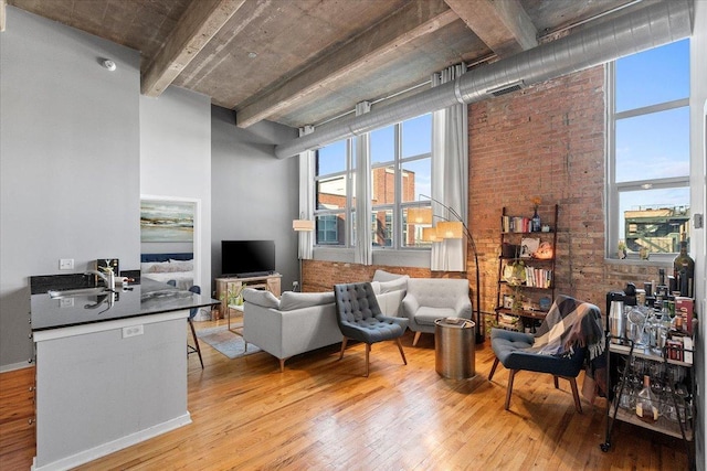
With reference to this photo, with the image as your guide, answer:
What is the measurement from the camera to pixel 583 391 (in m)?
2.86

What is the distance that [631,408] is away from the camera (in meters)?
2.44

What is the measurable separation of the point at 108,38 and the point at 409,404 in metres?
5.37

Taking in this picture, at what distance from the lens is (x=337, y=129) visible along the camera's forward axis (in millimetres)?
6008

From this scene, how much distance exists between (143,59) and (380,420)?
18.2 feet

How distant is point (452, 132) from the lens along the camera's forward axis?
521cm

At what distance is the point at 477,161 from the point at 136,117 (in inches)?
184

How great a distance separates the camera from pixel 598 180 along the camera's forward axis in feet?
13.1

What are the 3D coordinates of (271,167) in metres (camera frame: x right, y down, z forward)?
(-1.84, -1.53, 7.70)

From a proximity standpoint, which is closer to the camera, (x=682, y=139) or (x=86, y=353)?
(x=86, y=353)

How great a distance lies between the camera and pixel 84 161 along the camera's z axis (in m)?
3.98

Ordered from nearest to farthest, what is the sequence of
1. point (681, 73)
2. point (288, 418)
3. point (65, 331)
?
1. point (65, 331)
2. point (288, 418)
3. point (681, 73)

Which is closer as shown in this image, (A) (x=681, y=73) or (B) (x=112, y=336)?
(B) (x=112, y=336)

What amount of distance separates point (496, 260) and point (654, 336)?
2537 millimetres

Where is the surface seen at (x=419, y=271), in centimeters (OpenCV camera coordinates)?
(111, 61, 580)

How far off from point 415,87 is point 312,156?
10.3ft

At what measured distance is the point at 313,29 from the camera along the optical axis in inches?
160

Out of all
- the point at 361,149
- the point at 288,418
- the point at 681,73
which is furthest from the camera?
the point at 361,149

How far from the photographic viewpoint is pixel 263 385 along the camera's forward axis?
334 cm

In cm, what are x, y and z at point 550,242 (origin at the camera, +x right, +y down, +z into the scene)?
(248, 8, 434)

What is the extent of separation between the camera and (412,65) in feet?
16.6

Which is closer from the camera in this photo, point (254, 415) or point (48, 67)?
point (254, 415)

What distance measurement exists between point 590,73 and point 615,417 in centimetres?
370
